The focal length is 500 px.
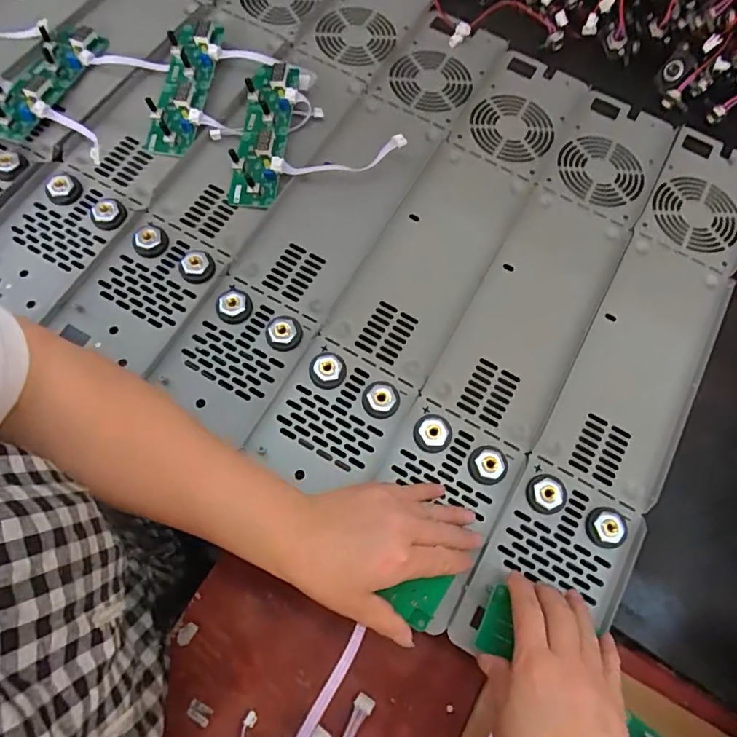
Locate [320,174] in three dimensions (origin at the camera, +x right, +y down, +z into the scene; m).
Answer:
(-0.045, -0.185, 0.478)

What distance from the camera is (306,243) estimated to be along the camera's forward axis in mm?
460

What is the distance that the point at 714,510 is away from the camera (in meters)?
0.41

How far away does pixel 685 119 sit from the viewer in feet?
1.74

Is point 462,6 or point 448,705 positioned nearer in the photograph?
point 448,705

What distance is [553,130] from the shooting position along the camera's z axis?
1.712 ft

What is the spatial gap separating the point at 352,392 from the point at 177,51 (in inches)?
15.51

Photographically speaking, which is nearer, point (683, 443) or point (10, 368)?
point (10, 368)

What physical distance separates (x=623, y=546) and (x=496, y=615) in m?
0.12

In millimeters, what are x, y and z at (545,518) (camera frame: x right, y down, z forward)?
(139, 118, 394)

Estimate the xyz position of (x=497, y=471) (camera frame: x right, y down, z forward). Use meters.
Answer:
(0.102, 0.081, 0.394)

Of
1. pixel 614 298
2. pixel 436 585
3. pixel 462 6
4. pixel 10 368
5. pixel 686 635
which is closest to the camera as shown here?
pixel 10 368

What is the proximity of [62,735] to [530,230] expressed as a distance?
0.47m

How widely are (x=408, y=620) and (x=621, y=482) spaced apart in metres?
0.20

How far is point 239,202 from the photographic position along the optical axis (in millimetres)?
471

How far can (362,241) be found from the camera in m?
0.47

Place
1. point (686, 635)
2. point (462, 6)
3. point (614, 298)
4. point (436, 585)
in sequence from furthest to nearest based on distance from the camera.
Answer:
point (462, 6), point (614, 298), point (686, 635), point (436, 585)

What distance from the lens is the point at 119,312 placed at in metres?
0.43

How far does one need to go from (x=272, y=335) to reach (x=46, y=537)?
25.0cm

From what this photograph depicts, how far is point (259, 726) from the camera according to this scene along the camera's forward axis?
1.235 feet

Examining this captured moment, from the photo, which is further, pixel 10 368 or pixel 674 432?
pixel 674 432

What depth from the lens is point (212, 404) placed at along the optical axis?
412mm

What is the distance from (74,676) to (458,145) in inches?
20.11
